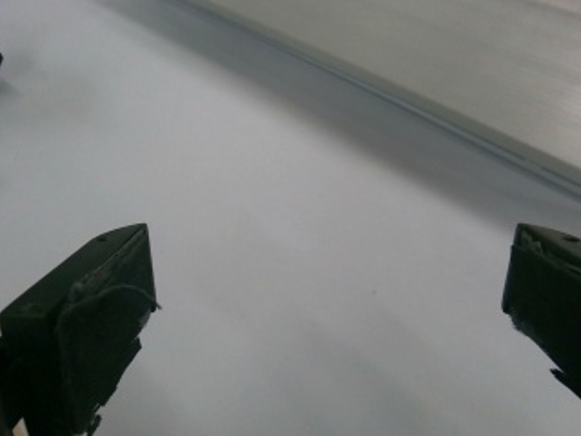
proximity winner the surface at <382, 396> vs the surface at <574, 113>: surface at <382, 396>
camera range to the surface at <295, 286> (mm): 184
the surface at <249, 48> z distance from camera (mm): 284
